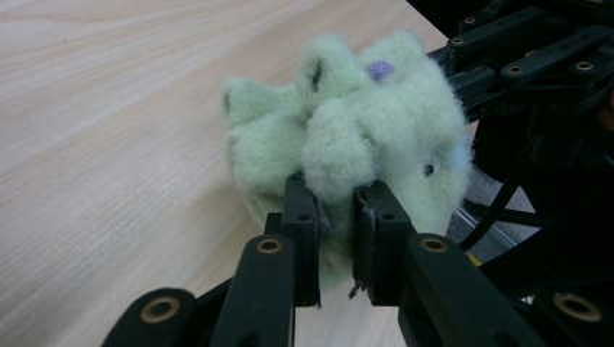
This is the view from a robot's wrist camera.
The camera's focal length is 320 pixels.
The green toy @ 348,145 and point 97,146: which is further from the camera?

point 97,146

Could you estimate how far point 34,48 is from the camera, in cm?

14.7

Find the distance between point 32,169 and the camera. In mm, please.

124

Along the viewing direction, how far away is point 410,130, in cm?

8.2

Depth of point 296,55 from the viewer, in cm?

23.3

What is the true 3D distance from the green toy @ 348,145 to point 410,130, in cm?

1.8

